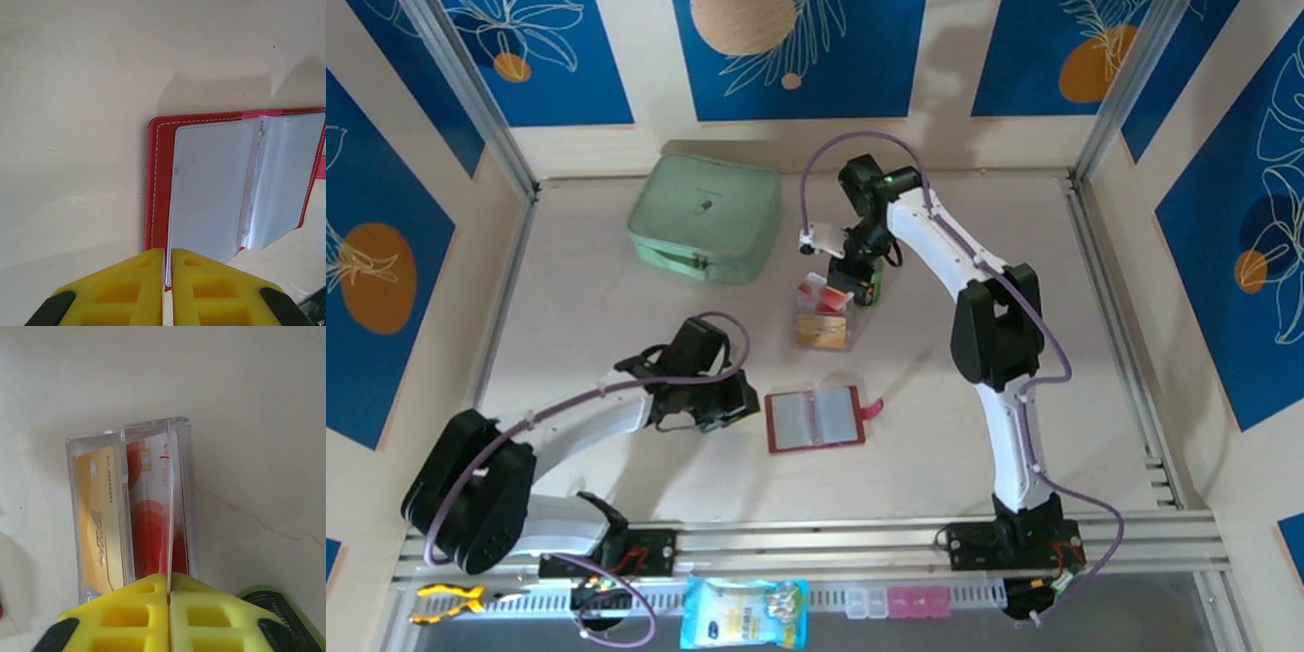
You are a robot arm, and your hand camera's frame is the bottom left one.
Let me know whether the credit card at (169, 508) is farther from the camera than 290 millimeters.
Nope
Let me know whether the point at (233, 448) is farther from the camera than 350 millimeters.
Nope
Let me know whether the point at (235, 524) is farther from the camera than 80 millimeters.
Yep
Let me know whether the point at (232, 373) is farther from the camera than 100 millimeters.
Yep
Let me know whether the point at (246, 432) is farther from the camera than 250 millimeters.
Nope
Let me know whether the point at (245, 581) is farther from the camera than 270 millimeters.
Nope
